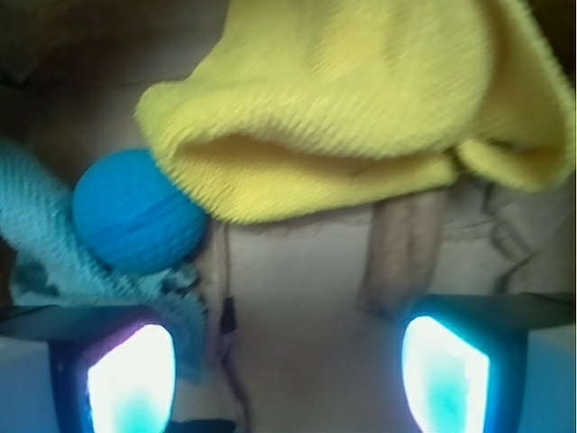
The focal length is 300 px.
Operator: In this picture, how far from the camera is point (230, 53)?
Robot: It's roughly 9.9 centimeters from the lens.
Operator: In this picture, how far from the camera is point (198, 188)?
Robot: It's roughly 8.4 centimeters from the lens.
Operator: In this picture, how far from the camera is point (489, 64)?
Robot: It's roughly 6.4 centimeters from the lens.
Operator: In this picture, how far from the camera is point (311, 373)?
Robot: It's roughly 11.5 centimeters from the lens.
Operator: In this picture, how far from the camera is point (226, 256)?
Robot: It's roughly 11.7 centimeters from the lens.
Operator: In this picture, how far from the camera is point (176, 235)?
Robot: It's roughly 8.6 centimeters from the lens.
